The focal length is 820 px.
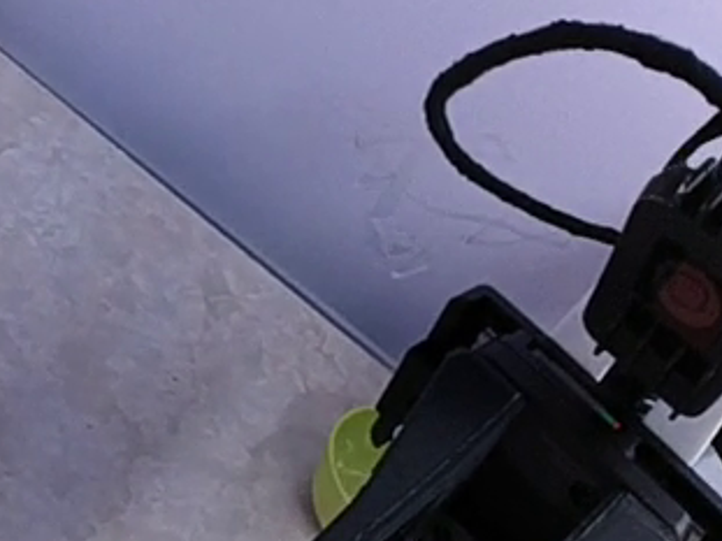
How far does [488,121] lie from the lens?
63.8 centimetres

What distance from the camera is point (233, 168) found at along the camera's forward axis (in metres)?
0.723

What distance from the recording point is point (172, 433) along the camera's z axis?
0.473 m

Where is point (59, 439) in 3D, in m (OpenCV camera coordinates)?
(-0.163, 0.093, 0.419)

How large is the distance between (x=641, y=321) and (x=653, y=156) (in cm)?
48.6

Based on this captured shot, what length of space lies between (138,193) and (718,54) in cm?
45.8

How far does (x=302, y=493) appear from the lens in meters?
0.501

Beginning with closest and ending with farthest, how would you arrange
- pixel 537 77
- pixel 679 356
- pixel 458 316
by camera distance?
1. pixel 679 356
2. pixel 458 316
3. pixel 537 77

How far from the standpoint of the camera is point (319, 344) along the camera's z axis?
0.621 meters

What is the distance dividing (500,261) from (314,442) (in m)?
0.236

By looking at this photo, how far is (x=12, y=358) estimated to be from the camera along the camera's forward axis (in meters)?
0.439

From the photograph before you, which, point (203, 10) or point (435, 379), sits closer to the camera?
point (435, 379)

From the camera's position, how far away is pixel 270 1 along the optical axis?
2.146 feet

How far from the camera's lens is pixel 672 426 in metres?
0.195

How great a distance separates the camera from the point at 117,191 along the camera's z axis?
24.07 inches

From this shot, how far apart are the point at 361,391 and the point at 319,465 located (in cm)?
13.7

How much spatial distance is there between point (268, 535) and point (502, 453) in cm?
29.7

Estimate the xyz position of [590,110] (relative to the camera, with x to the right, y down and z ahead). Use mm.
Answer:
(178, -122, 610)

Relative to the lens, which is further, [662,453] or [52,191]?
[52,191]

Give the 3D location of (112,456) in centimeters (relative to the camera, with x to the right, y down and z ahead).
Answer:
(-13.7, 10.4, 43.5)

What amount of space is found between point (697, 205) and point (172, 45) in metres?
0.631

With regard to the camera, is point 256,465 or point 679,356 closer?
point 679,356

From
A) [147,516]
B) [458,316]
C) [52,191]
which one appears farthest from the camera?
[52,191]
